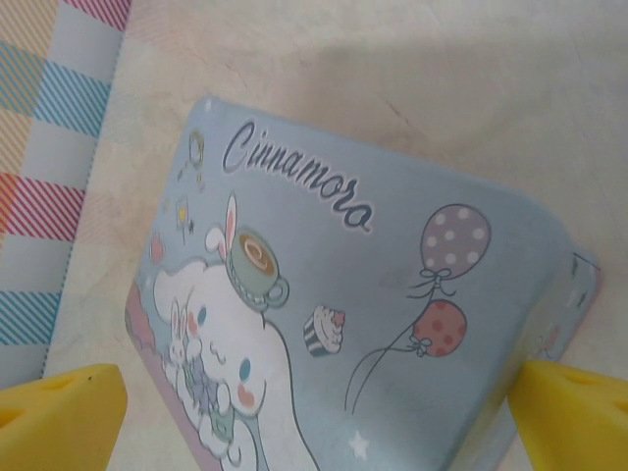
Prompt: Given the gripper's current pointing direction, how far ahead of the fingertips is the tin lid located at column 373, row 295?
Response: 1.4 cm

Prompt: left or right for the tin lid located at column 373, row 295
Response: right

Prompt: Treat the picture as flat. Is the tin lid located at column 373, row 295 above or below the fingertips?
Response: above

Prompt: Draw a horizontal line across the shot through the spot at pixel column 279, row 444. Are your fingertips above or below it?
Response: above

